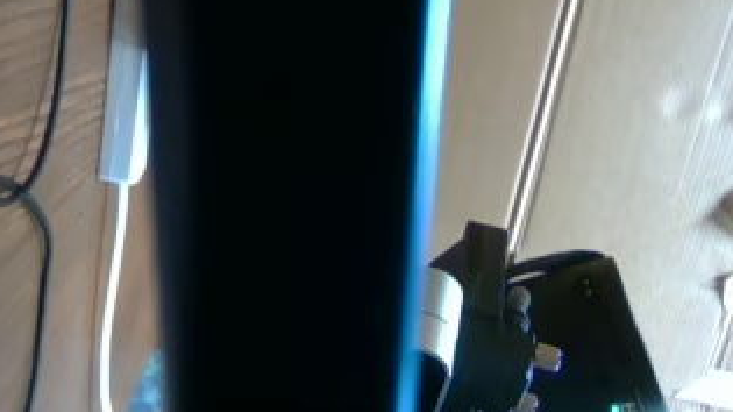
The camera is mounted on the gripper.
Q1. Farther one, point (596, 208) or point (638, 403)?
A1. Point (596, 208), I'd say.

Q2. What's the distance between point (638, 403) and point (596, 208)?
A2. I get 77.2cm.

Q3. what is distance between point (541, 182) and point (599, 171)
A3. Best guess: 7.4cm.

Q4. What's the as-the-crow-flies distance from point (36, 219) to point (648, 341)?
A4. ~88.1cm

